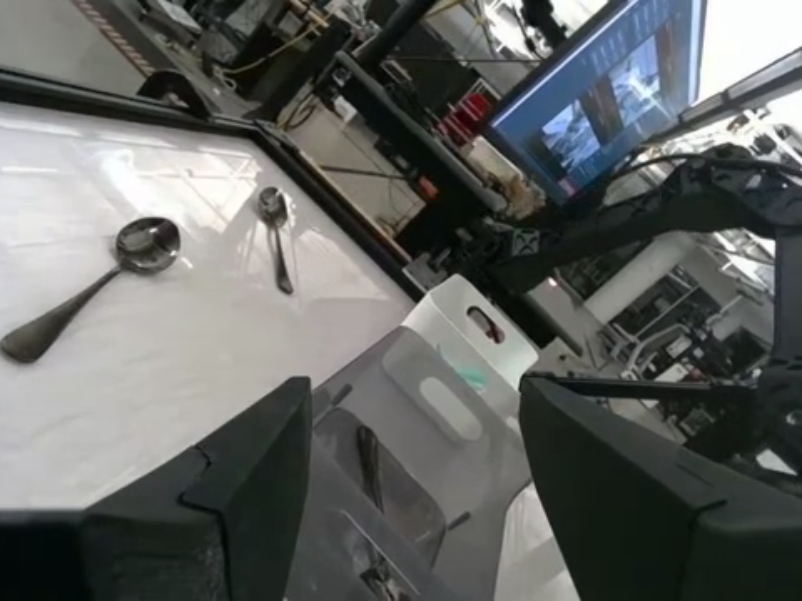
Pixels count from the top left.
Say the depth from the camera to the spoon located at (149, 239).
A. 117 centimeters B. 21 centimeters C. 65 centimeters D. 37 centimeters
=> D
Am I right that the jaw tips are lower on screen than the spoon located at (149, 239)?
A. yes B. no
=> A
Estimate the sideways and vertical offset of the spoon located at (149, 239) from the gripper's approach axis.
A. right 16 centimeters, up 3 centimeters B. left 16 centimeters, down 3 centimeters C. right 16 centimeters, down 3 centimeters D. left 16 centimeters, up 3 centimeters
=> B
